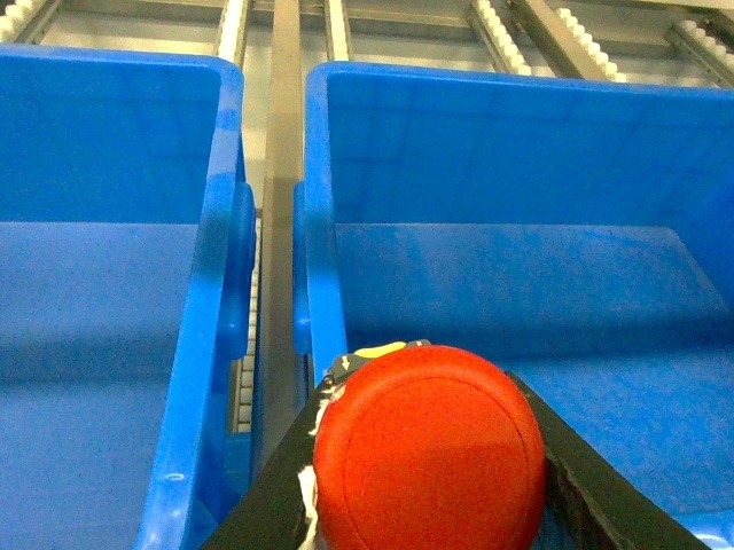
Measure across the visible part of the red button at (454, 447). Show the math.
True span ≈ 3.4 cm
Edges: (314, 447), (544, 447)
Apparent span = 544 - 314 = 230 px
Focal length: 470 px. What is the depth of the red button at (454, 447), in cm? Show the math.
Depth = focal length · true span / apparent span = 470 · 3.4 / 230 = 6.9 cm
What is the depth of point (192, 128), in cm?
33.8
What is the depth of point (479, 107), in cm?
35.7
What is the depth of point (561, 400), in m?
0.38
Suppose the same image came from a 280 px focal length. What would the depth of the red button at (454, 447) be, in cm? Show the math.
Depth = focal length · true span / apparent span = 280 · 3.4 / 230 = 4.1 cm
